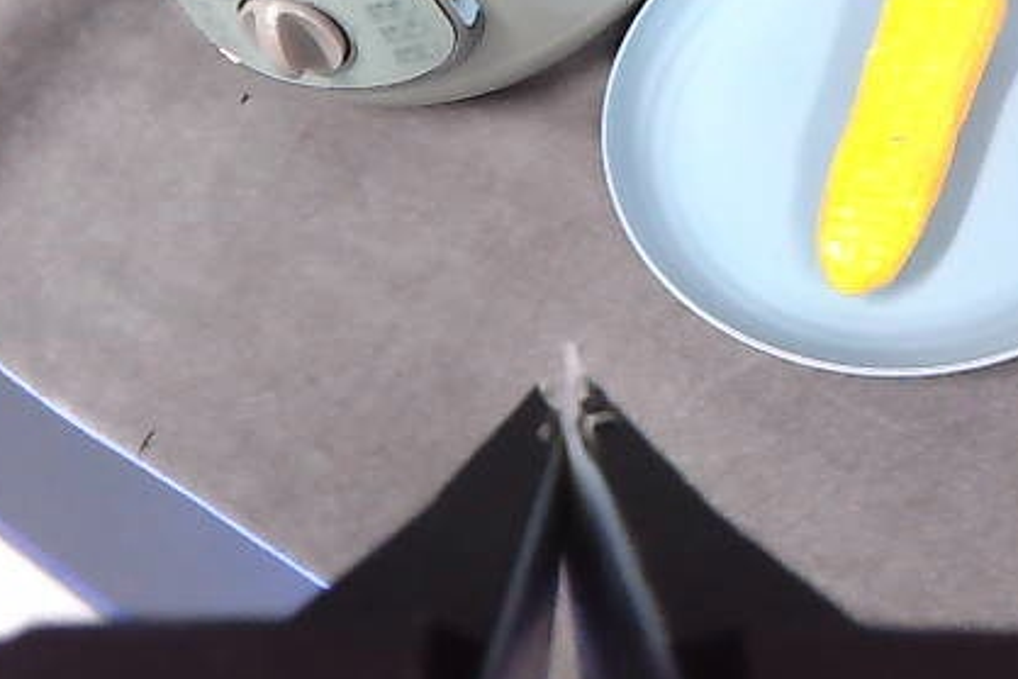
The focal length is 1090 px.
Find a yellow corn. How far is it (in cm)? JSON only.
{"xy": [946, 1], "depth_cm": 36.7}
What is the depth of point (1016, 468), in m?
0.333
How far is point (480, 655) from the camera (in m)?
0.074
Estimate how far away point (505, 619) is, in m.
0.084
